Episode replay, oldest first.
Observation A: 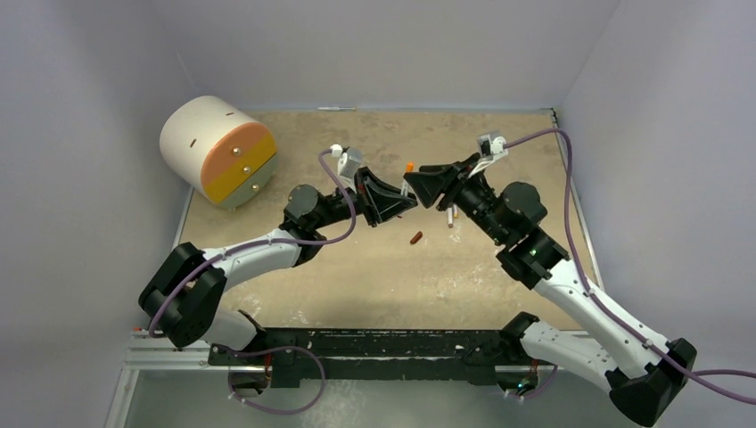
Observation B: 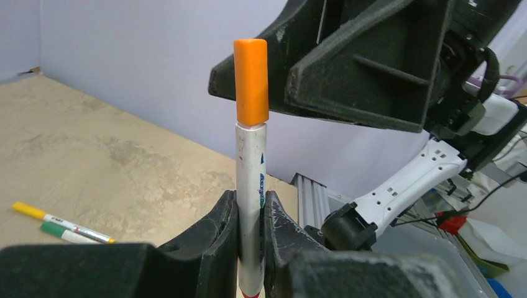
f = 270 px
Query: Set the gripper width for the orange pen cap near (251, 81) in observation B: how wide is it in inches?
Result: 0.5 in
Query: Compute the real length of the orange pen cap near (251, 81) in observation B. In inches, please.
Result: 1.2 in
